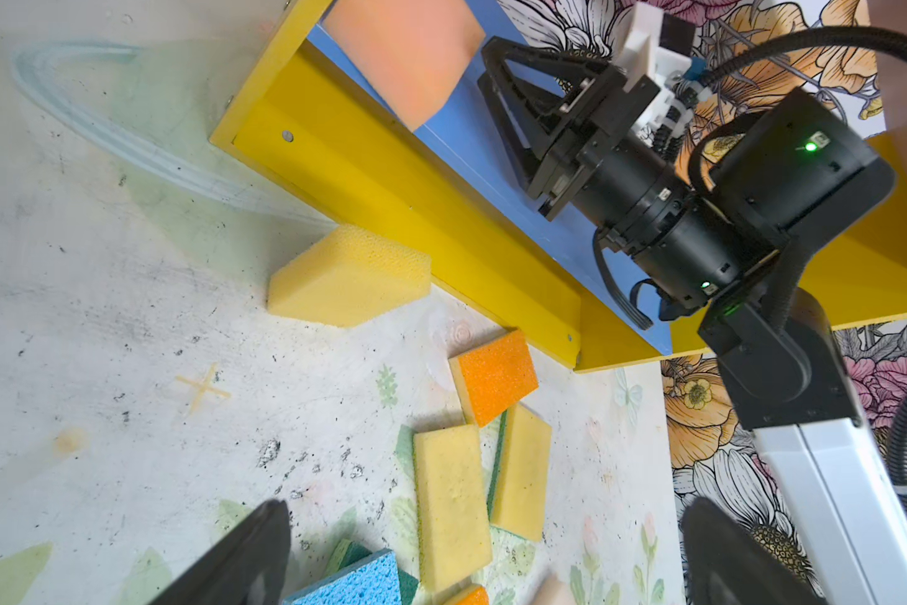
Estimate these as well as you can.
**Would you say the small yellow sponge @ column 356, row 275 is to the left of my fingertips? Answer in JSON.**
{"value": true}

**The faint yellow cross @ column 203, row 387: which way does the small yellow sponge have to move to get there, right or left? Answer in JSON.**
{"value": "left"}

**Tell me whether the faint yellow cross needs to go down or up in the image to reach the small yellow sponge. Answer in JSON.**
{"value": "up"}

**If the gripper moves 31 centimetres forward, will its fingertips undershoot the small yellow sponge? Answer in JSON.**
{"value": false}

